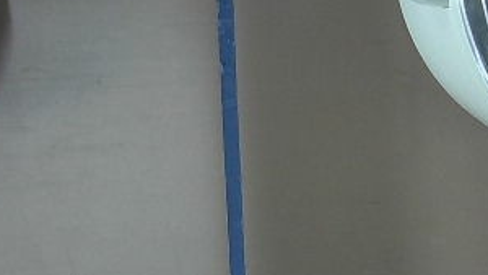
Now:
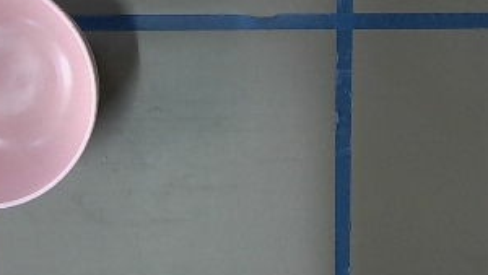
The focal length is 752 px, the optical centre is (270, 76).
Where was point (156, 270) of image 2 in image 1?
[44, 235]
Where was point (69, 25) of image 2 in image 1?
out of view
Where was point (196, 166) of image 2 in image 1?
[78, 126]
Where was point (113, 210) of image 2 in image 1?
out of view
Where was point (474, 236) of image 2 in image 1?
[364, 181]
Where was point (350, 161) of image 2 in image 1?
[237, 113]
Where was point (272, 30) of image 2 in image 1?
out of view
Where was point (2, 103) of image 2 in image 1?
out of view
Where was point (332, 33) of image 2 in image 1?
out of view
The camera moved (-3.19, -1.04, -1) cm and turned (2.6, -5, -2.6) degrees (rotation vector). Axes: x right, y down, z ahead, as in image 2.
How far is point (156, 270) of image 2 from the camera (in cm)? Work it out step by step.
Match in image 1: (44, 235)
Lens distortion: small
Without the rotation = (44, 235) rotated by (-2.6, 5, 2.6) degrees = (104, 258)
Shift in x = 104 - 156 = -52 px
Pixels from centre = 104 - 270 = -166 px
Depth = (focal length * move right - pixels from centre * move ahead) / shift = (752 * (-3.19) - (-166) * (-1)) / (-52) = (-2398.88 - 166) / (-52) = -2564.88 / (-52) = 49.3 cm
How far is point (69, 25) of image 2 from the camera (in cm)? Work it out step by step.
Match in image 1: out of view, so can't triangulate
Estimated depth ≈ 41.6 cm
